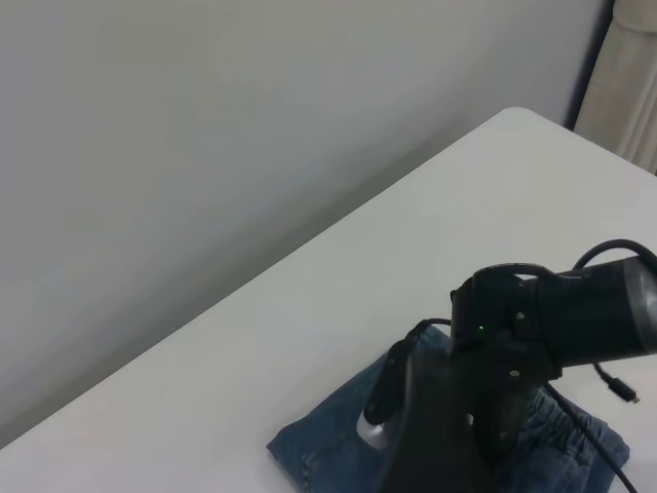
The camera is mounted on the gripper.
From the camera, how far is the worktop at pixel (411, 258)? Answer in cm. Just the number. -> 80.7
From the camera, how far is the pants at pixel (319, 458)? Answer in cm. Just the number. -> 58.3
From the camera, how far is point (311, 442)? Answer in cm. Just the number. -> 59.2
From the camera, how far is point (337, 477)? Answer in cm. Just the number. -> 57.1
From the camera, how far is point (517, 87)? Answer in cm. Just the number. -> 114.8
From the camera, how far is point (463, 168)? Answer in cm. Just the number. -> 91.2
